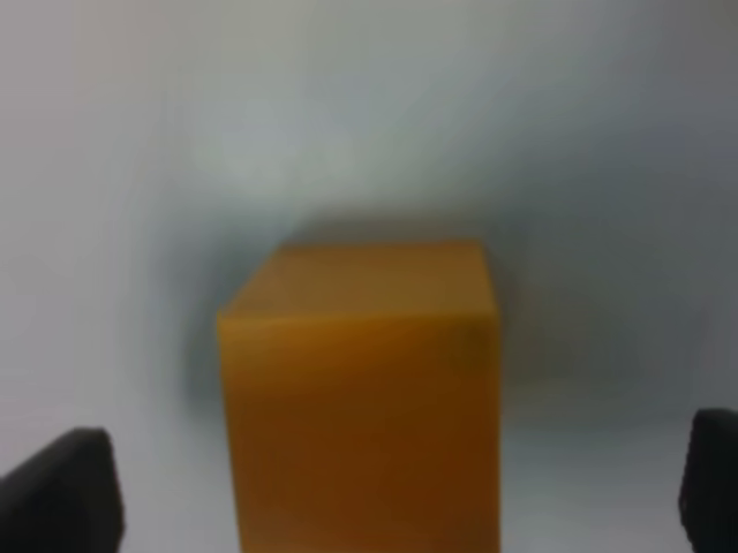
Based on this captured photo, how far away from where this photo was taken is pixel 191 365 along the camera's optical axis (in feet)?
0.427

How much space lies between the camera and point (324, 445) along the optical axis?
3.88 inches

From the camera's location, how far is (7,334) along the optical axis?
12.9 centimetres

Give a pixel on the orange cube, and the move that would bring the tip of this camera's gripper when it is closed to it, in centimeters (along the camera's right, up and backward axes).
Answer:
(363,393), offset (-0.4, 1.4, 2.4)

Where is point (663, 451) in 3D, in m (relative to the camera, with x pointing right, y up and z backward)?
(0.053, -0.032, -0.129)

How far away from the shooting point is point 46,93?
117 millimetres

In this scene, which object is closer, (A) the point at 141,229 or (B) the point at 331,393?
(B) the point at 331,393

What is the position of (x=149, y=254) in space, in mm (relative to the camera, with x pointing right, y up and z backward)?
(-39, 4, -125)

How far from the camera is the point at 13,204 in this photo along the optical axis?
0.123 m

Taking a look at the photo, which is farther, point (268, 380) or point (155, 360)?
point (155, 360)

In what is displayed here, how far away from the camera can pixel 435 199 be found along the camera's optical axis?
119 millimetres

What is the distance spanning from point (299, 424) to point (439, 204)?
45 mm

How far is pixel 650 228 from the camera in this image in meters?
0.119

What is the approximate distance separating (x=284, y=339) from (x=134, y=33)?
0.190ft

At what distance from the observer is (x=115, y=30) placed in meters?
0.114
